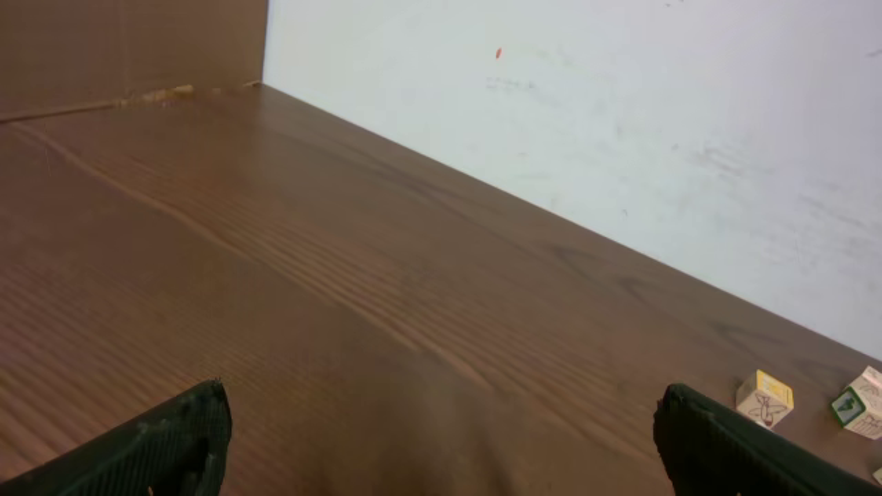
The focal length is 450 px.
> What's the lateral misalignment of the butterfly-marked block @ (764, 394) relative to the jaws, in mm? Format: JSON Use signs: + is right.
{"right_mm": 267}
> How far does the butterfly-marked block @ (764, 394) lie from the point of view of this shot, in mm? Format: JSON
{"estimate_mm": 370}
